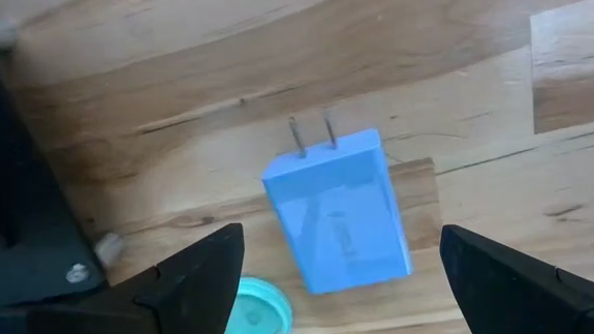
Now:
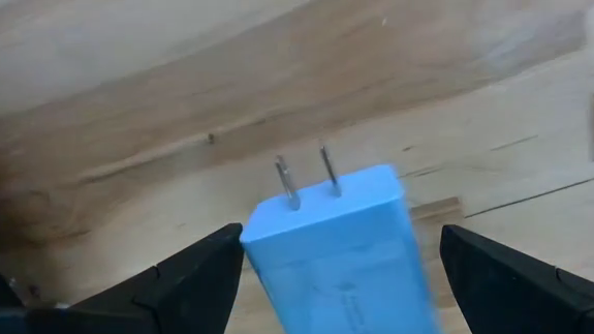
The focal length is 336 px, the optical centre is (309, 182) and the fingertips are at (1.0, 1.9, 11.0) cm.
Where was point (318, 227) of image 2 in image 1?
[320, 168]
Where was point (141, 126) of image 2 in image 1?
[188, 91]
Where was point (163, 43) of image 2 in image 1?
[209, 28]
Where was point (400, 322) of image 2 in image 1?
[376, 245]
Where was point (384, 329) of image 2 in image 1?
[365, 250]
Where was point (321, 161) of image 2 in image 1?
[324, 125]
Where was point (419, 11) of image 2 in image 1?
[407, 11]
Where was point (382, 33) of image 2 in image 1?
[376, 27]
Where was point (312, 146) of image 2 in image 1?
[318, 112]
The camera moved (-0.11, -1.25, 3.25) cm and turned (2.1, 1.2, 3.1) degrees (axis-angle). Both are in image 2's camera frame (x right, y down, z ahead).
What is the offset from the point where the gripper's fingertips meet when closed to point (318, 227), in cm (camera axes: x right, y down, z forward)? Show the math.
Same point in image 1: (320, 168)
Lens distortion: small
With the camera's turn undone = (320, 168) rotated by (-2.1, -1.2, -3.1) degrees = (313, 180)
Parallax in y = 180 − 227 = -47 px
Pixels from centre = 180 − 182 = -2 px
Depth = (focal length × move down − pixels from centre × move ahead) ÷ parallax = (336 × (-1.25) − (-2) × 3.25) ÷ (-47) = (-420 − (-6.5)) ÷ (-47) = -413.5 ÷ (-47) = 8.8 cm
Right of the camera = (x − centre x) × depth ÷ focal length = (318 − 309) × 8.8 ÷ 336 = 0.2 cm
Down from the camera = (y − centre y) × depth ÷ focal length = (227 − 182) × 8.8 ÷ 336 = 1.2 cm
Offset = (right, down, depth) − fingertips = (0.2, 1.2, 8.8) − (1.0, 1.9, 11.0) = (-0.8, -0.7, -2.2) cm
If I closed now, would that point be between the fingertips? maybe
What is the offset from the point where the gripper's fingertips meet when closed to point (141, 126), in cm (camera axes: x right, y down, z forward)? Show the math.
Same point in image 1: (188, 91)
Lens distortion: small
With the camera's turn undone = (188, 91) rotated by (-2.1, -1.2, -3.1) degrees = (177, 110)
Parallax in x = 177 − 141 = 36 px
Pixels from centre = 177 − 309 = -132 px
Depth = (focal length × move right − pixels from centre × move ahead) ÷ parallax = (336 × (-0.11) − (-132) × 3.25) ÷ 36 = (-36.96 − (-429)) ÷ 36 = 392.04 ÷ 36 = 10.9 cm
Right of the camera = (x − centre x) × depth ÷ focal length = (141 − 309) × 10.9 ÷ 336 = -5.5 cm
Down from the camera = (y − centre y) × depth ÷ focal length = (126 − 182) × 10.9 ÷ 336 = -1.8 cm
Offset = (right, down, depth) − fingertips = (-5.5, -1.8, 10.9) − (1.0, 1.9, 11.0) = (-6.5, -3.7, -0.1) cm
If I closed now, would that point be between the fingertips? no
